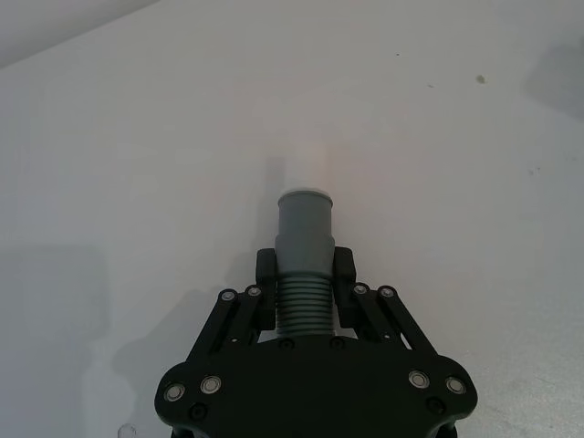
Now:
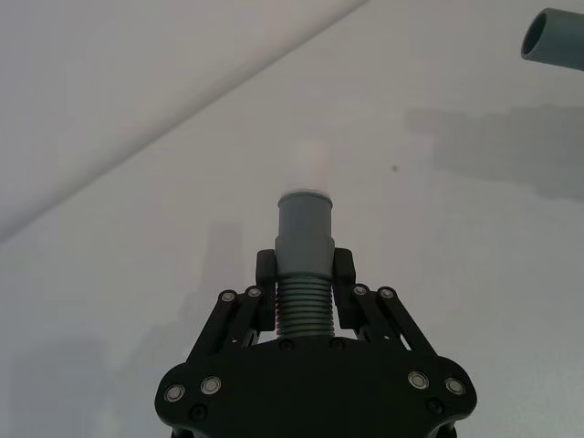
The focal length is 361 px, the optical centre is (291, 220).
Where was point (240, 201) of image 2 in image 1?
[271, 88]
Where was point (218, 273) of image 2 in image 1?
[232, 172]
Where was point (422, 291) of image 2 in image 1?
[497, 234]
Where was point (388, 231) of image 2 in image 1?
[461, 154]
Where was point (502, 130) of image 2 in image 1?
out of view
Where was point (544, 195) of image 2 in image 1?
out of view
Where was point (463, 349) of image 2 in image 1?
[544, 315]
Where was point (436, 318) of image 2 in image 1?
[513, 270]
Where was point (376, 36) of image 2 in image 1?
out of view
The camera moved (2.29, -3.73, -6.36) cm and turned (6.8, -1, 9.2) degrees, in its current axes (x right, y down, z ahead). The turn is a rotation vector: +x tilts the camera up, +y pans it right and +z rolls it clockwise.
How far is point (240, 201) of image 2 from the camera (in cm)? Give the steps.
Match in image 1: (271, 88)
Lens distortion: small
Corrected for the turn = (271, 88) rotated by (-6.8, 1, -9.2) degrees = (261, 139)
Parallax in y = 139 - 201 = -62 px
Pixels from centre = 139 - 220 = -81 px
Depth = (focal length * move down - pixels from centre * move ahead) / parallax = (361 * (-3.73) - (-81) * (-6.36)) / (-62) = (-1346.53 - 515.16) / (-62) = -1861.69 / (-62) = 30.0 cm
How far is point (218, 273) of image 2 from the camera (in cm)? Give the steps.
Match in image 1: (232, 172)
Lens distortion: small
Corrected for the turn = (232, 172) rotated by (-6.8, 1, -9.2) degrees = (235, 224)
Parallax in y = 224 - 273 = -49 px
Pixels from centre = 224 - 220 = 4 px
Depth = (focal length * move down - pixels from centre * move ahead) / parallax = (361 * (-3.73) - 4 * (-6.36)) / (-49) = (-1346.53 - (-25.44)) / (-49) = -1321.09 / (-49) = 27.0 cm
